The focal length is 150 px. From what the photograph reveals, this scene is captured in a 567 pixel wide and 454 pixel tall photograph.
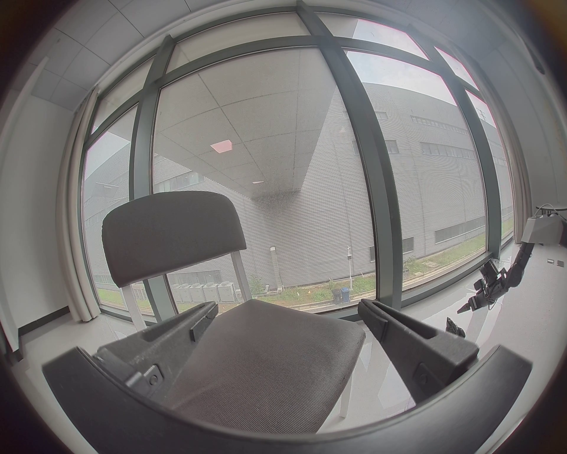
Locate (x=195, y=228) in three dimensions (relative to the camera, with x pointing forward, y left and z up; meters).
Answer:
(0.390, 0.246, -0.005)

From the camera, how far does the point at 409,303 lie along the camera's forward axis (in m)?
0.745

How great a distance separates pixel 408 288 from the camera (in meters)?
0.821

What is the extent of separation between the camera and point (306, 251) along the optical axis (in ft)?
2.778

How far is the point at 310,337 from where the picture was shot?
0.878 feet

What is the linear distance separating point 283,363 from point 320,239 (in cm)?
67.9

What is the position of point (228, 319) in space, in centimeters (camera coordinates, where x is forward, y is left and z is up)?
(37.1, 15.5, -25.6)

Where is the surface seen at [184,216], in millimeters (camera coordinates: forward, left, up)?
(371, 272, 29)

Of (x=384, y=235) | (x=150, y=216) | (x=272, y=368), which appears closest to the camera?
(x=272, y=368)

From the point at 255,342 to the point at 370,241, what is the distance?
81.5 cm

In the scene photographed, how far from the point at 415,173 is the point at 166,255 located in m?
1.307

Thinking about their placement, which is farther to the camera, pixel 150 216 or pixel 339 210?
pixel 339 210

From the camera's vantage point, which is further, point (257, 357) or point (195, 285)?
point (195, 285)

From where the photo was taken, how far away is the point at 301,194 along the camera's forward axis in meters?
0.828

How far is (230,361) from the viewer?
22.4 centimetres

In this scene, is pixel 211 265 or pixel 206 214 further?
pixel 211 265

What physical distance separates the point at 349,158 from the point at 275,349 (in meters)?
0.939

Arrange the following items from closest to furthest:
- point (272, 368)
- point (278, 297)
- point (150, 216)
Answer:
point (272, 368) < point (150, 216) < point (278, 297)

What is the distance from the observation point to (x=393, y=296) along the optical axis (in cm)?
68.3

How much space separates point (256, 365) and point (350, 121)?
1172 millimetres

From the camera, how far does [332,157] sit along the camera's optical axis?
2.648 feet

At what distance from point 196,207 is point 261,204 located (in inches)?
18.67

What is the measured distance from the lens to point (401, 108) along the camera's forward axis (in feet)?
2.435
